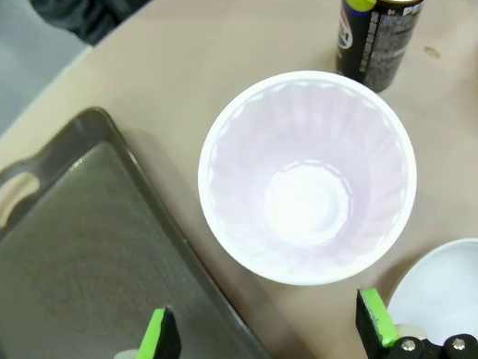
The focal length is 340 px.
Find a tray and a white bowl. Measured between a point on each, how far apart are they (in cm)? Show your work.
Tray: at (59, 288), depth ≈ 25.8 cm
White bowl: at (308, 167), depth ≈ 23.7 cm
Offset across the image ≈ 23.9 cm
Depth offset = 25.8 - 23.7 = 2.1 cm
Total distance = √(offset across the image² + depth offset²) = √(23.9² + 2.1²) = 24.0 cm
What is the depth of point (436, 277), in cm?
19.9
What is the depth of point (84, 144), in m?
0.279
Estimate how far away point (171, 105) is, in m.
0.276
